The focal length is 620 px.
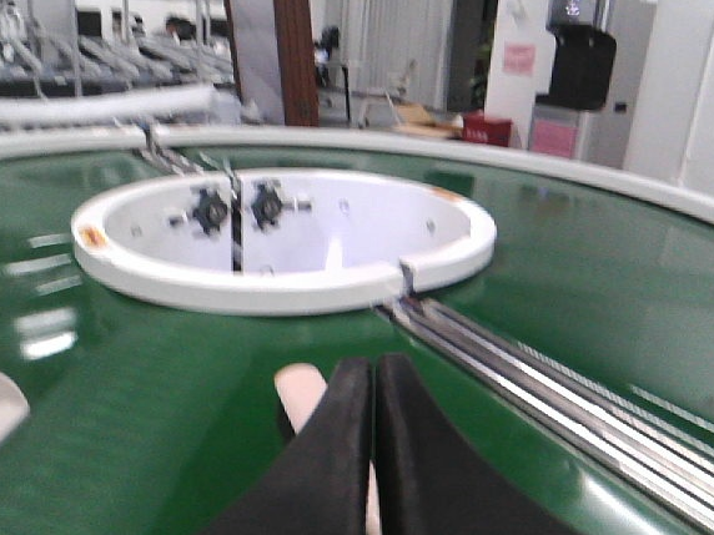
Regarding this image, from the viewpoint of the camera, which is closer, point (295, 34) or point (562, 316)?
point (562, 316)

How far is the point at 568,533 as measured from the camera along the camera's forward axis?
0.062 meters

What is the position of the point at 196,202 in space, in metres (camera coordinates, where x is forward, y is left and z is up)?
(1.133, 0.292, 0.119)

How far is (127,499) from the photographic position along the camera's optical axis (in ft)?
1.454

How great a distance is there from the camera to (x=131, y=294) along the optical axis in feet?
2.432

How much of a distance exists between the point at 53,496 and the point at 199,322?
27.1 centimetres

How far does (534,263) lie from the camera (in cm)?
94.1

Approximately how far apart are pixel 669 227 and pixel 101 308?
99.1 cm

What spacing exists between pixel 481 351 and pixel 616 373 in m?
0.139

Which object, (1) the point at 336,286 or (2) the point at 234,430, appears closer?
(2) the point at 234,430

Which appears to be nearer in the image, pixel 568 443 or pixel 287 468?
pixel 287 468

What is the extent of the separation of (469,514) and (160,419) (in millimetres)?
509

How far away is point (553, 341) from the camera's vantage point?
70.6 cm

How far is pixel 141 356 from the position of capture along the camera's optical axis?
2.055 feet

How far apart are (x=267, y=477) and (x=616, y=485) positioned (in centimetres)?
47.9

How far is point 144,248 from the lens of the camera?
1.030 metres

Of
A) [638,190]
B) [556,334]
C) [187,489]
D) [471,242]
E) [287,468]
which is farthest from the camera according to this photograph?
[638,190]

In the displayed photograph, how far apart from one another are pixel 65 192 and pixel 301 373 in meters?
0.838

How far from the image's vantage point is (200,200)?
3.721 ft

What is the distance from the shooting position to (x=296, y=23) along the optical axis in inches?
80.45

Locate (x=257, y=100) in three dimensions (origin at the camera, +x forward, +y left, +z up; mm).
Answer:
(2344, 376, 638)

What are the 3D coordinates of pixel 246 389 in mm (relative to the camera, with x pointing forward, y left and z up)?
(582, 102, -114)

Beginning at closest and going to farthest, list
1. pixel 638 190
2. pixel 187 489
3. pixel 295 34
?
pixel 187 489, pixel 638 190, pixel 295 34
